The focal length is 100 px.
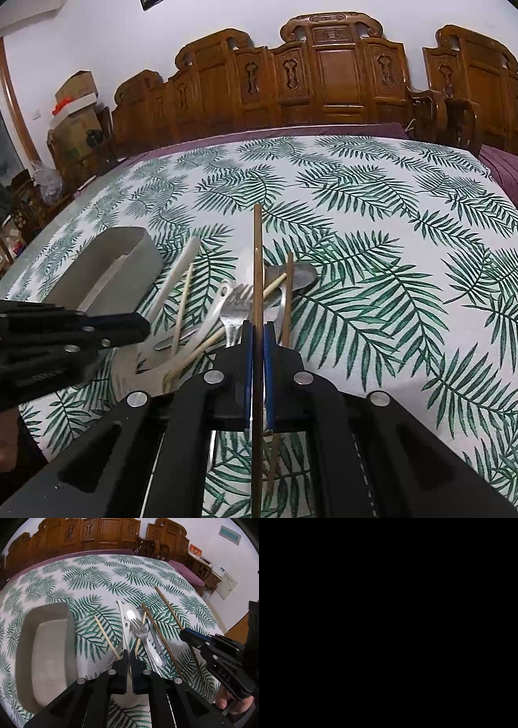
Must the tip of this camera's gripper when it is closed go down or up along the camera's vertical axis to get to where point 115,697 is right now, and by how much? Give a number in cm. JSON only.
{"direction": "down", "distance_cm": 8.7}

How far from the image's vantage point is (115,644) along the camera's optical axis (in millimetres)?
196

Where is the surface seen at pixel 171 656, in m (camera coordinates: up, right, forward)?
(-0.063, 0.093, 0.201)

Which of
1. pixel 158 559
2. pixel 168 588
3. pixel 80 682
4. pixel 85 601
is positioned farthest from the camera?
pixel 158 559

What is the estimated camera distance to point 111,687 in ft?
0.225

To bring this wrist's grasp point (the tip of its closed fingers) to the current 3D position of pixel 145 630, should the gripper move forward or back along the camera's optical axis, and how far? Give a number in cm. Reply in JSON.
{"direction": "forward", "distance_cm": 7.1}

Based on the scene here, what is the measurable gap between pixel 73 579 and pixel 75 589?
0.071 meters

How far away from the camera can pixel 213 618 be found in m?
0.328

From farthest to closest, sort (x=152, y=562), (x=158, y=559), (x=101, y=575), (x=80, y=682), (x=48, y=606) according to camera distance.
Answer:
1. (x=158, y=559)
2. (x=152, y=562)
3. (x=101, y=575)
4. (x=48, y=606)
5. (x=80, y=682)

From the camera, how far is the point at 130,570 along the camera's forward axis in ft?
1.256

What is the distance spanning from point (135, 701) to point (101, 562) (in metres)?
0.537

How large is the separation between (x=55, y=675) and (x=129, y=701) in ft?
0.474

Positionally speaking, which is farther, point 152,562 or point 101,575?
point 152,562

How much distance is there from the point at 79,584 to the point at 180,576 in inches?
21.39

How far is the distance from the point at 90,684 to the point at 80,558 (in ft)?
1.976

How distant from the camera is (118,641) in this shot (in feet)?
0.658

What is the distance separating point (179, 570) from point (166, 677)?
3.396 ft

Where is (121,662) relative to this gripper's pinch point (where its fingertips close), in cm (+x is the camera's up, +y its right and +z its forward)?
(-0.1, -0.8, -3.3)

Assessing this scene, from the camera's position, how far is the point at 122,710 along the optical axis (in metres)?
0.129

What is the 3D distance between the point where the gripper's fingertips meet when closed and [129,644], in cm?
7.0

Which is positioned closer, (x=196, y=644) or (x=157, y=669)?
(x=196, y=644)

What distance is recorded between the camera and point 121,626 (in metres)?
0.220

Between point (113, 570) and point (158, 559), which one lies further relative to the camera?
point (158, 559)

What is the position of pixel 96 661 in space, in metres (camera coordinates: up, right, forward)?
(-0.063, -0.060, 0.169)

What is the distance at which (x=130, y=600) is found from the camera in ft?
0.886

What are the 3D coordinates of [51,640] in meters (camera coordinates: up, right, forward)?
(-0.028, -0.167, 0.166)

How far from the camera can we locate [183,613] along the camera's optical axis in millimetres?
289
